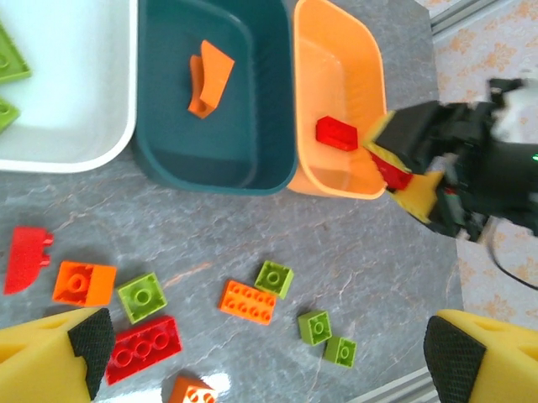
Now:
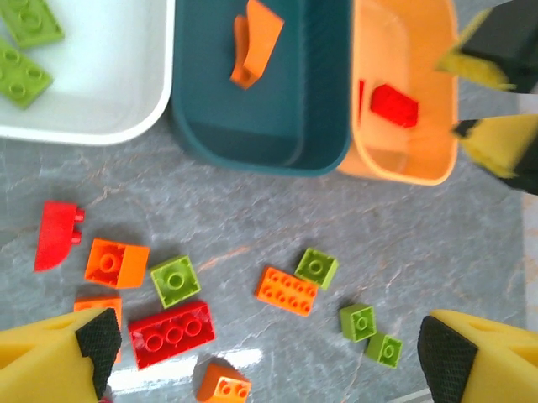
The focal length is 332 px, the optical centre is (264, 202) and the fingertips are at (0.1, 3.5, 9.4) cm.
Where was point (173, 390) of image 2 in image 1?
out of view
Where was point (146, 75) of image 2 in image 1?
[110, 109]
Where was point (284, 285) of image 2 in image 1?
[245, 297]
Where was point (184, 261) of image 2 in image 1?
[150, 278]
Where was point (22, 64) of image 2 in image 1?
out of view
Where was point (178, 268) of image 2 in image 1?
[145, 285]
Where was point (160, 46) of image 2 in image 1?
[124, 83]
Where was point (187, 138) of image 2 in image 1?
[151, 165]
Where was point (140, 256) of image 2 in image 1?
[108, 275]
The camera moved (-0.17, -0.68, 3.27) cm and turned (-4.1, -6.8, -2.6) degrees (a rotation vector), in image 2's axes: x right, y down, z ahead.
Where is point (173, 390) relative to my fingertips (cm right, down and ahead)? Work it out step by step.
Same point in image 1: out of view, so can't triangulate
Estimated depth ≈ 28.3 cm
Right of the camera ≈ -7.9 cm
Down from the camera ≈ 16.3 cm
From the fingertips = (right, down, depth) − fingertips = (-7.9, 16.3, 28.3) − (0.1, 3.5, 9.4) = (-8.0, 12.8, 18.9) cm
Between the fingers? no
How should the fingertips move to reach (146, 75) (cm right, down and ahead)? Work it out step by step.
Same point in image 1: (110, 109)
Lens distortion: small
With the camera's turn undone = (110, 109) rotated by (4.1, 6.8, 2.6) degrees = (157, 82)
Parallax in x = 157 − 146 = 11 px
Pixels from centre = 157 − 264 = -107 px
Depth = (focal length × move right − pixels from centre × move ahead) / parallax = (332 × (-0.17) − (-107) × 3.27) / 11 = (-56.44 − (-349.89)) / 11 = 293.45 / 11 = 26.7 cm
Right of the camera = (x − centre x) × depth / focal length = (146 − 264) × 26.7 / 332 = -9.5 cm
Down from the camera = (y − centre y) × depth / focal length = (75 − 202) × 26.7 / 332 = -10.2 cm
From the fingertips = (right, down, depth) − fingertips = (-9.5, -10.2, 26.7) − (0.1, 3.5, 9.4) = (-9.6, -13.7, 17.3) cm
Between the fingers? no
